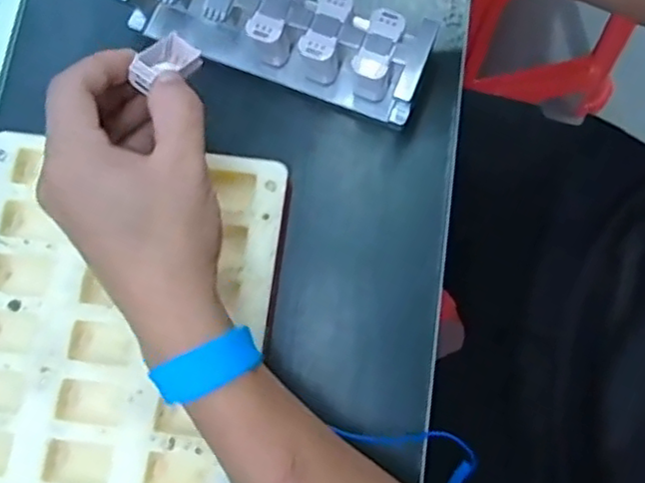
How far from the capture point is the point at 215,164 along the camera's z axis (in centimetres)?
37.8

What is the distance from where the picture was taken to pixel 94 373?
0.364 meters

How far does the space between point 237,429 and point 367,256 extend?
0.498 feet

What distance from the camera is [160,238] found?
0.284 meters

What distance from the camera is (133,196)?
28.3 cm

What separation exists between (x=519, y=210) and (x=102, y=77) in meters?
0.312

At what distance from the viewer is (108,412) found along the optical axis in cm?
35.9

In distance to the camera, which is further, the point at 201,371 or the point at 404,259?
the point at 404,259

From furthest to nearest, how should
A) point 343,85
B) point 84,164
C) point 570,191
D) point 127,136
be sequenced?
point 570,191
point 343,85
point 127,136
point 84,164

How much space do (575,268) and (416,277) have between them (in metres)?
0.129

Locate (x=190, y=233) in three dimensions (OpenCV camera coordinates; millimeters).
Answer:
(-59, -4, 290)

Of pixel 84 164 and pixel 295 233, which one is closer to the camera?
pixel 84 164

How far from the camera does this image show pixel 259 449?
0.945 feet

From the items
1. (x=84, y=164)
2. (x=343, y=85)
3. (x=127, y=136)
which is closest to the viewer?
(x=84, y=164)

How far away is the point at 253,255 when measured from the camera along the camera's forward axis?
1.218ft

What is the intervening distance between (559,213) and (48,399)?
358 millimetres

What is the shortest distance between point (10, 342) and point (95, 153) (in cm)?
14.8

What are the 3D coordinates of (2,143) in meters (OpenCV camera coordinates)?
(-0.190, -0.059, 0.390)

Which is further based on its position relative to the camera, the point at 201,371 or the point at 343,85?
the point at 343,85

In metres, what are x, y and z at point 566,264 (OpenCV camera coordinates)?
(0.176, 0.017, 0.451)

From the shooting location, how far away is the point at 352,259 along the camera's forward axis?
0.407 m

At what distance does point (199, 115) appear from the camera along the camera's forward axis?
304mm

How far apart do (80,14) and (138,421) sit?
0.289m
